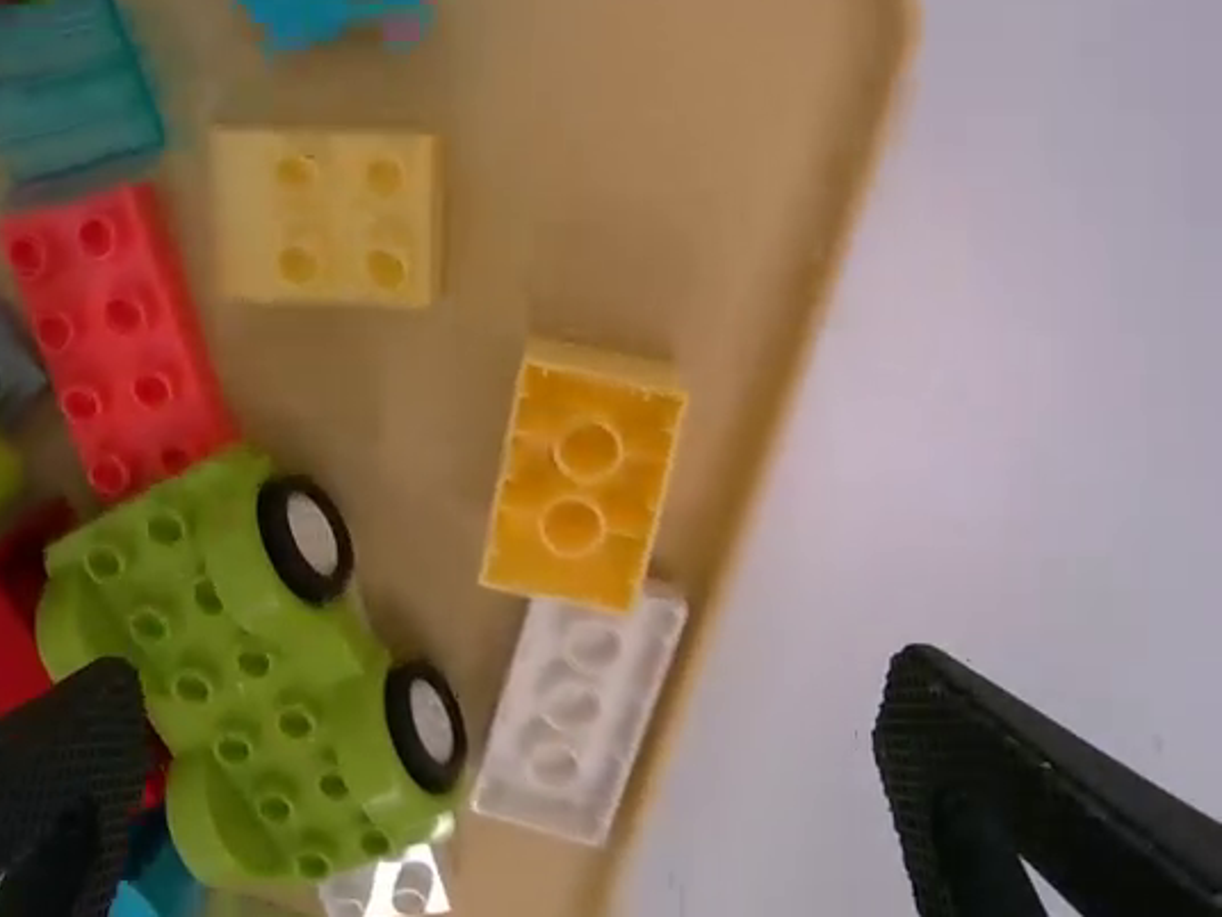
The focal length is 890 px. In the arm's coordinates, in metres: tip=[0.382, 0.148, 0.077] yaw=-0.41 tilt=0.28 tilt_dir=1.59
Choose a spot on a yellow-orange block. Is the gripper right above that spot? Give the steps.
Yellow-orange block: at (584, 471)
Where the gripper would land: (565, 475)
Gap right in the image ≈ 0.004 m
Gap up in the image ≈ 0.001 m
Image right, in the arm's axes = (cos(yaw), sin(yaw)) = (cos(-0.41), sin(-0.41)) = (0.917, -0.399)
Image up, in the arm's axes = (-sin(yaw), cos(yaw)) = (0.399, 0.917)
Move = gap right × image right + gap up × image up = 0.004 × (0.917, -0.399) + 0.001 × (0.399, 0.917) = (0.004, -0.001) m
Goal = tip + move = (0.382, 0.148) + (0.004, -0.001) = (0.386, 0.147) m
Distance to move = √(0.004² + (-0.001)²) = 0.004 m
Lined up (within 0.02 m)? 0.004 < 0.02, so yes
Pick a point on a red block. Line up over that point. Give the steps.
Red block: at (117, 336)
Where the gripper would land: (565, 475)
Gap right in the image ≈ -0.093 m
Gap up in the image ≈ 0.025 m
Image right, in the arm's axes = (cos(yaw), sin(yaw)) = (cos(-0.41), sin(-0.41)) = (0.917, -0.399)
Image up, in the arm's axes = (-sin(yaw), cos(yaw)) = (0.399, 0.917)
Move = gap right × image right + gap up × image up = -0.093 × (0.917, -0.399) + 0.025 × (0.399, 0.917) = (-0.075, 0.060) m
Goal = tip + move = (0.382, 0.148) + (-0.075, 0.060) = (0.307, 0.208) m
Distance to move = √((-0.075)² + 0.060²) = 0.096 m
Lined up before the move (within 0.02 m)? 0.096 ≥ 0.02, so no
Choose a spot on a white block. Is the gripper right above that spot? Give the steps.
White block: at (582, 715)
Where the gripper would land: (565, 475)
Gap right in the image ≈ 0.003 m
Gap up in the image ≈ -0.060 m
Image right, in the arm's axes = (cos(yaw), sin(yaw)) = (cos(-0.41), sin(-0.41)) = (0.917, -0.399)
Image up, in the arm's axes = (-sin(yaw), cos(yaw)) = (0.399, 0.917)
Move = gap right × image right + gap up × image up = 0.003 × (0.917, -0.399) + (-0.060) × (0.399, 0.917) = (-0.021, -0.056) m
Goal = tip + move = (0.382, 0.148) + (-0.021, -0.056) = (0.361, 0.092) m
Distance to move = √((-0.021)² + (-0.056)²) = 0.060 m
Lined up (within 0.02 m)? 0.060 ≥ 0.02, so no
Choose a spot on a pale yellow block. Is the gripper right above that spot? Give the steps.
Pale yellow block: at (324, 220)
Where the gripper would land: (565, 475)
Gap right in the image ≈ -0.045 m
Gap up in the image ≈ 0.048 m
Image right, in the arm's axes = (cos(yaw), sin(yaw)) = (cos(-0.41), sin(-0.41)) = (0.917, -0.399)
Image up, in the arm's axes = (-sin(yaw), cos(yaw)) = (0.399, 0.917)
Move = gap right × image right + gap up × image up = -0.045 × (0.917, -0.399) + 0.048 × (0.399, 0.917) = (-0.022, 0.062) m
Goal = tip + move = (0.382, 0.148) + (-0.022, 0.062) = (0.360, 0.210) m
Distance to move = √((-0.022)² + 0.062²) = 0.066 m
Lined up (within 0.02 m)? 0.066 ≥ 0.02, so no
